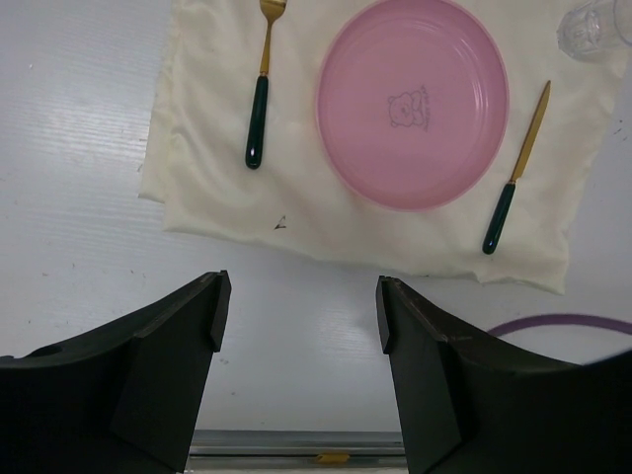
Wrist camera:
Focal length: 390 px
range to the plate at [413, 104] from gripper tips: 11.9 inches
